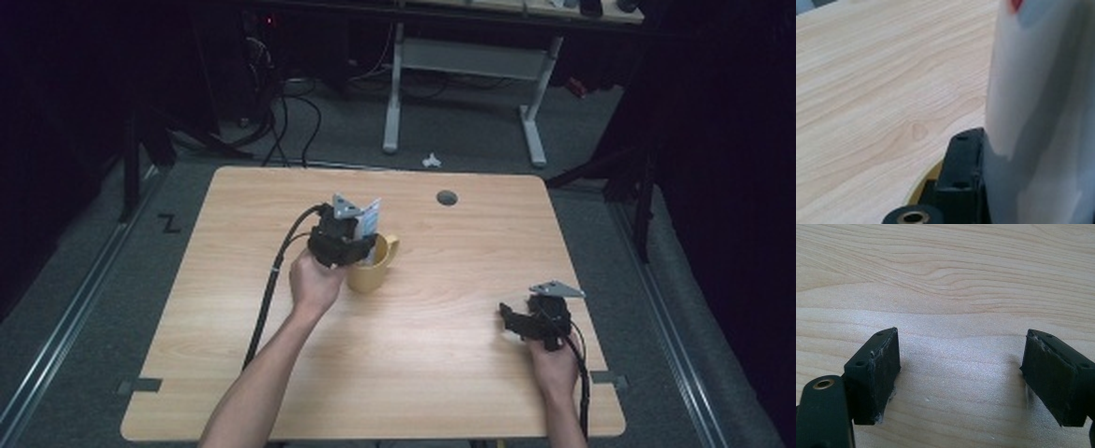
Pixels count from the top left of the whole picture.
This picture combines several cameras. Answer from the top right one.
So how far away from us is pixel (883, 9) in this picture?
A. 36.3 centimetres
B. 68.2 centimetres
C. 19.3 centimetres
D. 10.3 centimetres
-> A
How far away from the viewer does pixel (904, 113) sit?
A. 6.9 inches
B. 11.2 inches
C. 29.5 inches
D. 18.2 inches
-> B
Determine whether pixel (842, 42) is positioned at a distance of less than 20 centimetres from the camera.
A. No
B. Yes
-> A
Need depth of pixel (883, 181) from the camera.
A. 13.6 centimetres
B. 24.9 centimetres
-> B
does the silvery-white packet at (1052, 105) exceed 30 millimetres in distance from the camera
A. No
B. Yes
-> B
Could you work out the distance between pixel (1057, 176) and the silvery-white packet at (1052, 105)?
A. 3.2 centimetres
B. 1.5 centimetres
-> B
